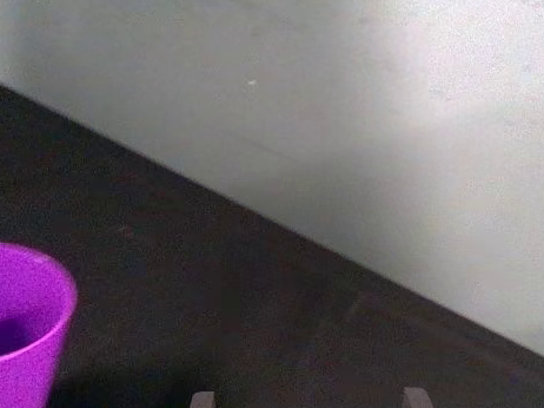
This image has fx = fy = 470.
the spot at pixel x=183, y=394 distance from viewpoint ... 25.7 centimeters.
the spot at pixel x=327, y=238 range from camera ... 77.8 centimeters.
the spot at pixel x=62, y=137 observed depth ... 46.5 centimeters.
